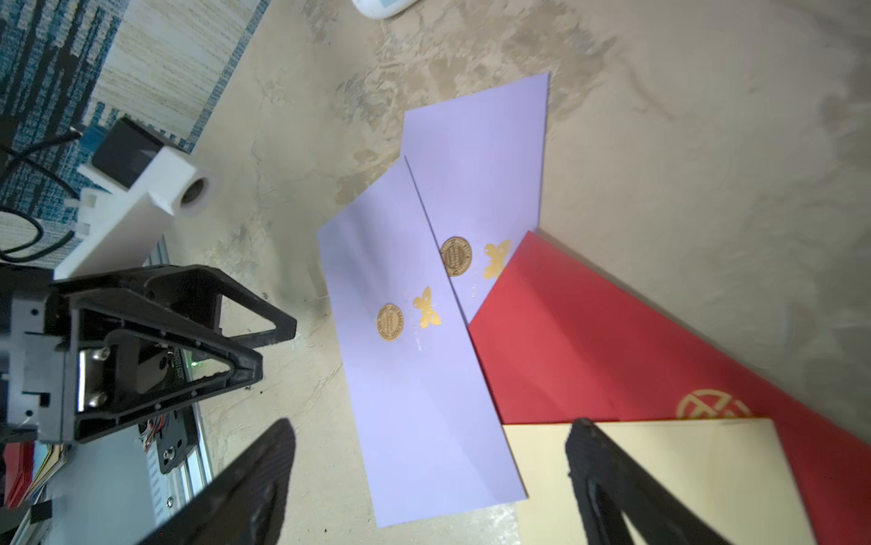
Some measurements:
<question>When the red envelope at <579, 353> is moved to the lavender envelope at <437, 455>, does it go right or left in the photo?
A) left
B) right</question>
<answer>A) left</answer>
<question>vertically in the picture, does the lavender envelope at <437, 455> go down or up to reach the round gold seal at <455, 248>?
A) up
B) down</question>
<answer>A) up</answer>
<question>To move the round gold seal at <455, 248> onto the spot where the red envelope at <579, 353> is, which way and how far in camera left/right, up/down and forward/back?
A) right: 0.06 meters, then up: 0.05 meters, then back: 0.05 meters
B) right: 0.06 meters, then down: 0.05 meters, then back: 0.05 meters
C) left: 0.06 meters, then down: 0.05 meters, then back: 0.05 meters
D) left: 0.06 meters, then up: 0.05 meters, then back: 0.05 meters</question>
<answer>B) right: 0.06 meters, then down: 0.05 meters, then back: 0.05 meters</answer>
